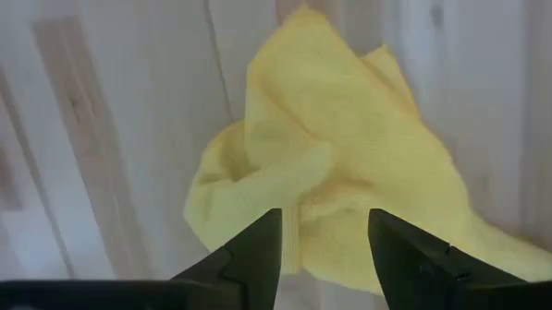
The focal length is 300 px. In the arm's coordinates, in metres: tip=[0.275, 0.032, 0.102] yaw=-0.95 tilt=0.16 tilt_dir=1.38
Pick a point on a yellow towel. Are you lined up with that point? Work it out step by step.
Yellow towel: at (351, 157)
Spot straight below the gripper: (328, 166)
Gap right in the picture ~ 0.015 m
Gap up in the picture ~ 0.003 m
Picture right, in the arm's axes = (cos(yaw), sin(yaw)) = (cos(-0.95), sin(-0.95)) = (0.582, -0.813)
Picture up, in the arm's axes = (-sin(yaw), cos(yaw)) = (0.813, 0.582)
Move = gap right * picture right + gap up * picture up = 0.015 * (0.582, -0.813) + 0.003 * (0.813, 0.582) = (0.011, -0.010) m
Target = tip + move = (0.275, 0.032) + (0.011, -0.010) = (0.286, 0.022) m
Length of the move = sqrt(0.011**2 + (-0.010)**2) = 0.015 m
Lined up (within 0.02 m)? 0.015 < 0.02, so yes
